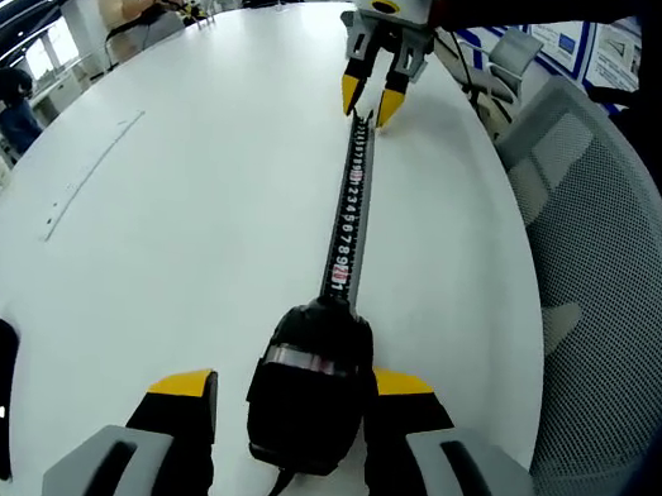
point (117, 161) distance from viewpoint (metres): 0.286
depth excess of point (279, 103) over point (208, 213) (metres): 0.109
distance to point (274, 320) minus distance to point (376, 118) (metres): -0.130
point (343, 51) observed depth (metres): 0.487
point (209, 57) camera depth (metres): 0.506
